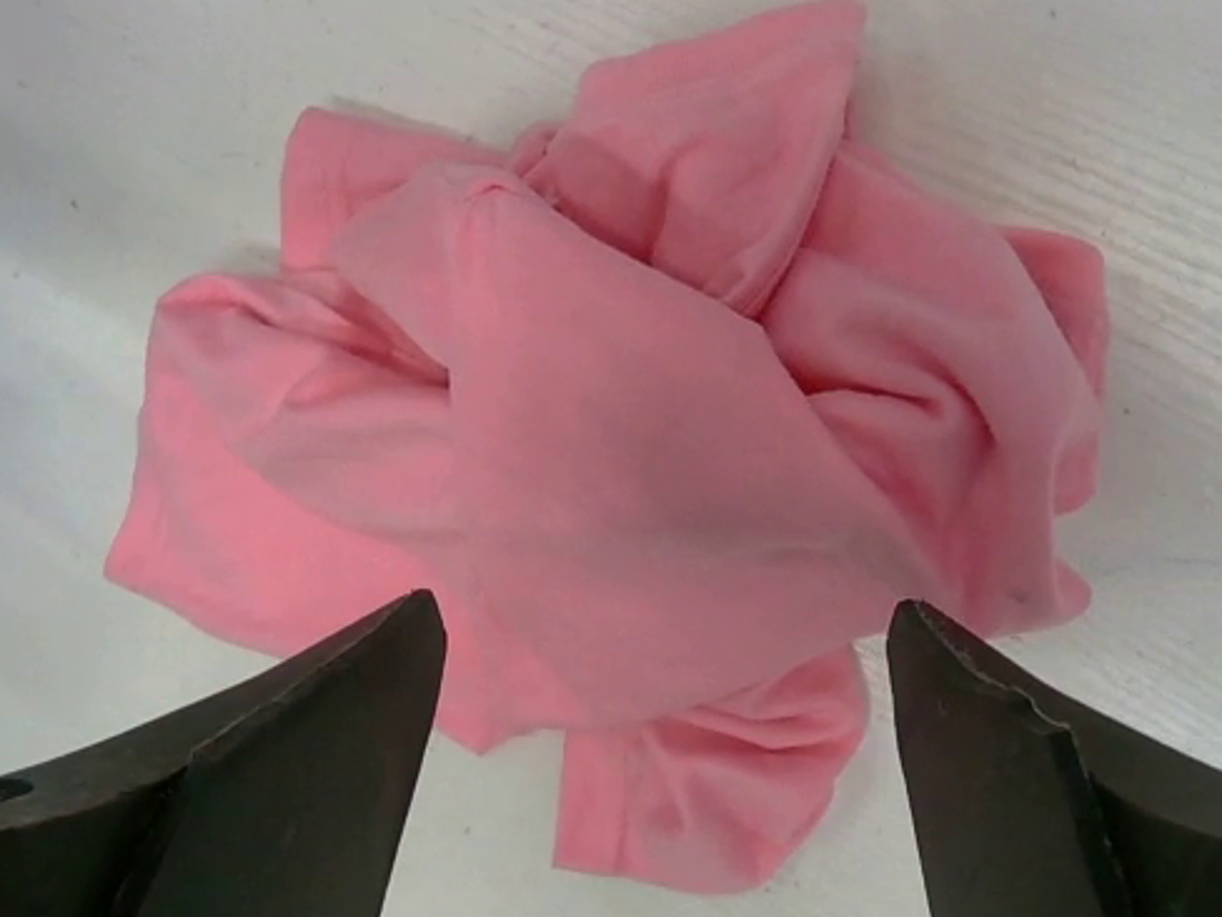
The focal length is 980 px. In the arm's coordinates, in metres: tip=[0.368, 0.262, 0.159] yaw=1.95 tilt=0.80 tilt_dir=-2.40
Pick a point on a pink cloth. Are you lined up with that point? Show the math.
Pink cloth: at (667, 384)
Where the gripper would land, going straight down: (768, 553)
Gap right in the picture ≈ -0.017 m
Gap up in the picture ≈ 0.035 m
Picture right, in the arm's axes = (cos(yaw), sin(yaw)) = (cos(1.95), sin(1.95)) = (-0.370, 0.929)
Picture up, in the arm's axes = (-sin(yaw), cos(yaw)) = (-0.929, -0.370)
Move = gap right × picture right + gap up × picture up = -0.017 × (-0.370, 0.929) + 0.035 × (-0.929, -0.370) = (-0.026, -0.029) m
Target = tip + move = (0.368, 0.262) + (-0.026, -0.029) = (0.342, 0.233) m
Length of the move = √((-0.026)² + (-0.029)²) = 0.039 m
Lined up (within 0.02 m)? 0.039 ≥ 0.02, so no
